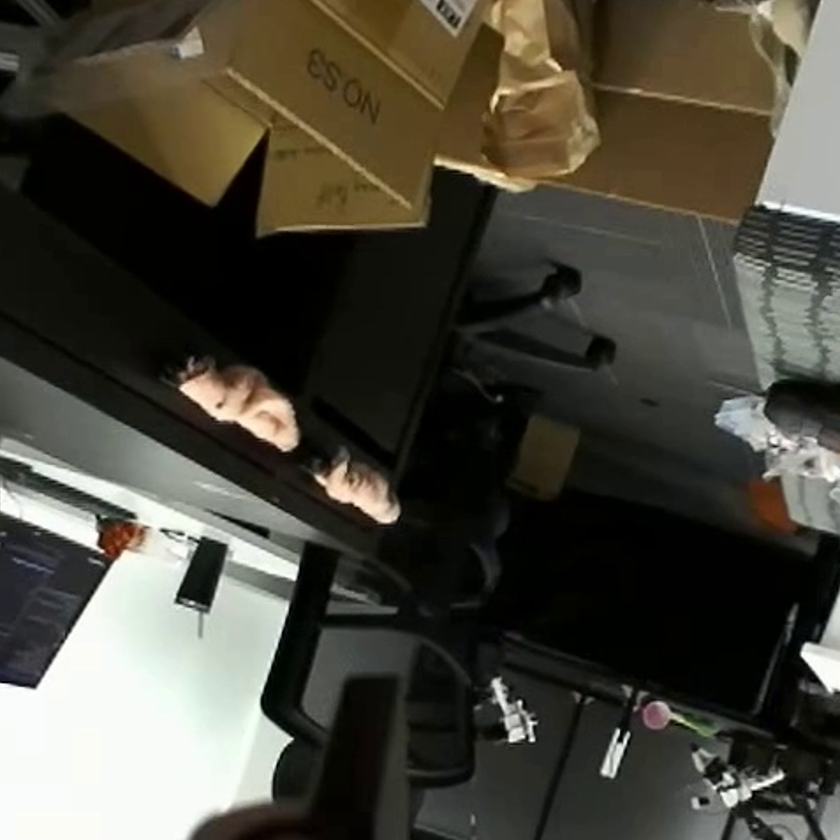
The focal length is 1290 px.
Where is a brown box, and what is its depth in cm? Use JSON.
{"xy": [256, 41], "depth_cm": 98.0}
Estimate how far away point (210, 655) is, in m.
4.04
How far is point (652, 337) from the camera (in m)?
3.10
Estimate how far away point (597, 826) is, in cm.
425.1
